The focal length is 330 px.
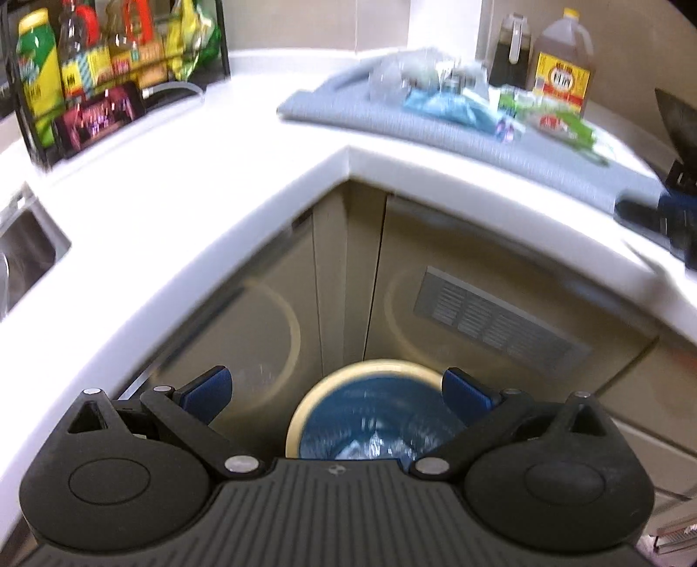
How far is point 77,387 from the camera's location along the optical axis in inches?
5.40

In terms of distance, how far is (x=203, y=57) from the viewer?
1.495 ft

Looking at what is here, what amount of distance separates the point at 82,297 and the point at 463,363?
0.459m

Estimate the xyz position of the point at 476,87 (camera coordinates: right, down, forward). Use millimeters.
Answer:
(170, -250, 319)

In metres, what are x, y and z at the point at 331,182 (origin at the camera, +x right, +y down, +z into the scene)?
(-0.007, -0.103, 0.298)

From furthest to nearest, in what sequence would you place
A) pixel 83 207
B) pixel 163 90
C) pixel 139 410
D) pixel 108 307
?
pixel 163 90
pixel 83 207
pixel 108 307
pixel 139 410

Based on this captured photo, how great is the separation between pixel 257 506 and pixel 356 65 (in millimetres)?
541

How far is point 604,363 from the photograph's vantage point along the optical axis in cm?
28.5

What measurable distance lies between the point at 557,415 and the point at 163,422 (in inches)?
4.24

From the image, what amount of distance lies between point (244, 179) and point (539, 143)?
0.340 meters

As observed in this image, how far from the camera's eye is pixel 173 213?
218 mm

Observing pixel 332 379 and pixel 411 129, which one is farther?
pixel 332 379

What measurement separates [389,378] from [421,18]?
716 millimetres

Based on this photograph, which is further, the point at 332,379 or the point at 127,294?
the point at 332,379

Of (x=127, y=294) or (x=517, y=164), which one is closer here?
(x=127, y=294)

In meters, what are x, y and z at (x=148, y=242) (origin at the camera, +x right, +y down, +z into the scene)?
(-0.134, -0.033, 0.198)

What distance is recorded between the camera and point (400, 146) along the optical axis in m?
0.285

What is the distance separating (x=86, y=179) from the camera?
0.914 feet

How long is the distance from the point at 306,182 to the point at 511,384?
0.386 meters

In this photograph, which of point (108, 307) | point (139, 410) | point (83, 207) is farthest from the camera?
point (83, 207)

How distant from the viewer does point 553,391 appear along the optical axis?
1.193 feet

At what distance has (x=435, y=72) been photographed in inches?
12.46

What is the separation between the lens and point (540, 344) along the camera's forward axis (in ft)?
1.093
